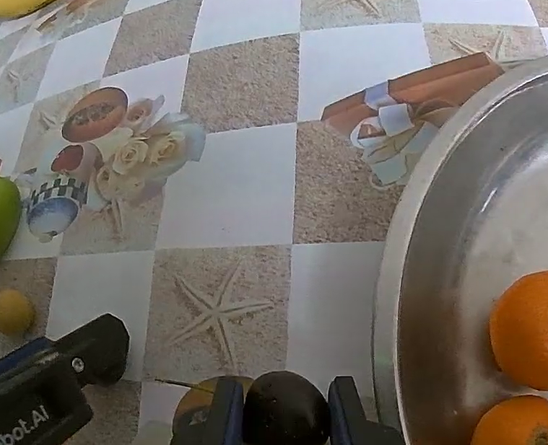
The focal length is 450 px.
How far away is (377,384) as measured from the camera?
0.126 m

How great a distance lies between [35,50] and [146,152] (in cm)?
19.9

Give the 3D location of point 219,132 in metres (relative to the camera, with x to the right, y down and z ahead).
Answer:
(-0.027, -0.046, 0.221)

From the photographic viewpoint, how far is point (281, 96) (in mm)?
218

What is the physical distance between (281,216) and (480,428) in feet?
0.387

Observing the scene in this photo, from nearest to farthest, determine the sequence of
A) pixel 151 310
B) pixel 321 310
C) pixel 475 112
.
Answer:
pixel 475 112
pixel 321 310
pixel 151 310

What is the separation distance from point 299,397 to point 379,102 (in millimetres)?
144

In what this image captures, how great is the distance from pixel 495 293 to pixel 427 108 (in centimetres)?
9.0

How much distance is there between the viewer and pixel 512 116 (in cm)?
15.4

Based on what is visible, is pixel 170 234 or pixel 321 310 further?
pixel 170 234

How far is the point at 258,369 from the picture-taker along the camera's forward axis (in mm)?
171

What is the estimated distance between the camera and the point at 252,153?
0.210 m

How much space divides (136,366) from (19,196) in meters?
0.137

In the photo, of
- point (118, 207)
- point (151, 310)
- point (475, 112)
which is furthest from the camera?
point (118, 207)

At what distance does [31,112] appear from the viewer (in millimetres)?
287

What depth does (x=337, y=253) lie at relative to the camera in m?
0.180

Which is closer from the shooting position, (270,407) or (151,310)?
(270,407)

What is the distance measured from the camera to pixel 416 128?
190 mm

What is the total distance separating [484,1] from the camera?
21.0cm

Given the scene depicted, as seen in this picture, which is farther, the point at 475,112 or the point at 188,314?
the point at 188,314

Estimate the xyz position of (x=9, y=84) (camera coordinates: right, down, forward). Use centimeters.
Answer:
(-22.3, -12.4, 31.6)

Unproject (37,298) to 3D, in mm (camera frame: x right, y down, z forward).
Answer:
(-132, 39, 220)

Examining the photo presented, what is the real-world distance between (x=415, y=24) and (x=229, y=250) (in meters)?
0.154
